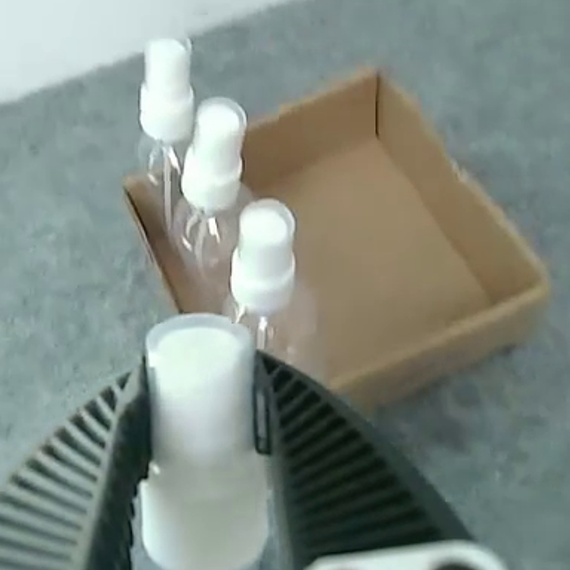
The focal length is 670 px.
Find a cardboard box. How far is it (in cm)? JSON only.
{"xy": [428, 282], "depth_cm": 38.0}
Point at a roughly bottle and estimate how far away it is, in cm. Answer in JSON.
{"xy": [269, 299], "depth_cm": 25.0}
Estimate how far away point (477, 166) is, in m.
0.421
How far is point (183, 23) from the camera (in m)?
0.511
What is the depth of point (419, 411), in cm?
33.8
